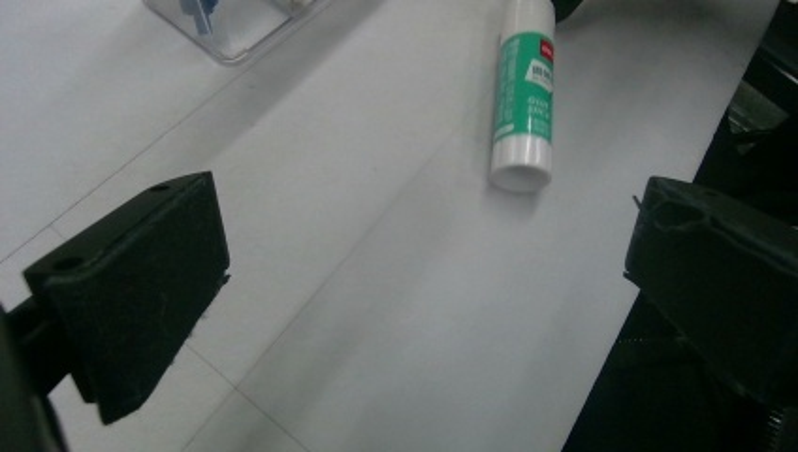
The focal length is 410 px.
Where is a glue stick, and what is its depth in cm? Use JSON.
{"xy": [526, 104], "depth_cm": 17.3}
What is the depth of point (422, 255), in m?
0.168
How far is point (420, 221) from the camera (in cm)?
17.3
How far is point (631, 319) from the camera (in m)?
0.192
